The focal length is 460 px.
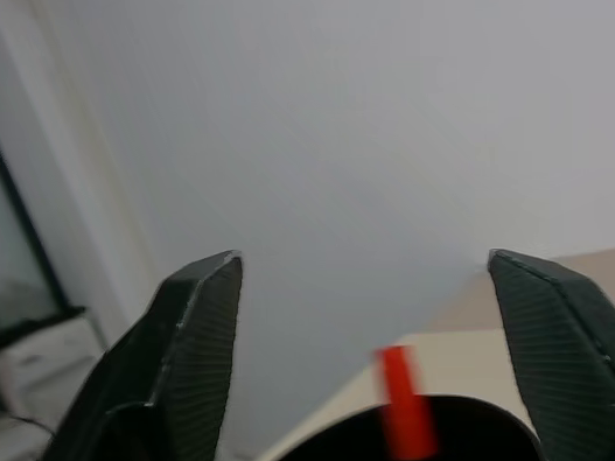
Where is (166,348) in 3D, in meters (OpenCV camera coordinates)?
(-0.019, 0.016, 0.064)

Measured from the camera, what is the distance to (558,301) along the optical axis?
7.1 centimetres

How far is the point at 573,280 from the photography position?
2.87 inches

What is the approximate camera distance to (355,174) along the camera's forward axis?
0.790m

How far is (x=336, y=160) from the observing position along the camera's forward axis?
2.624 ft

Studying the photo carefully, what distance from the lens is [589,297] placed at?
70 millimetres

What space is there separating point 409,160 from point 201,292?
701 millimetres

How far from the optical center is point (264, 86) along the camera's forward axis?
2.733 feet

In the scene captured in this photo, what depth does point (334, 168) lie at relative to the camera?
80.7 centimetres

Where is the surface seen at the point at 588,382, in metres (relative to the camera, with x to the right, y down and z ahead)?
(0.040, 0.022, 0.063)

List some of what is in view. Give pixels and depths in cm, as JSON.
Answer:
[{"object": "red-capped marker", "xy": [406, 405], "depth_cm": 17.0}]

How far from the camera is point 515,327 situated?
9.0 centimetres

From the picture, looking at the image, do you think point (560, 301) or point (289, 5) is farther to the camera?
point (289, 5)

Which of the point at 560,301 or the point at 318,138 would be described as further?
the point at 318,138

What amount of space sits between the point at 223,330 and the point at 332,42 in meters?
0.738

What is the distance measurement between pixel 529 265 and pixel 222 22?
0.872 meters

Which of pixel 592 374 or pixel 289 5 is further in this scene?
pixel 289 5

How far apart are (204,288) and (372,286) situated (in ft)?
2.560
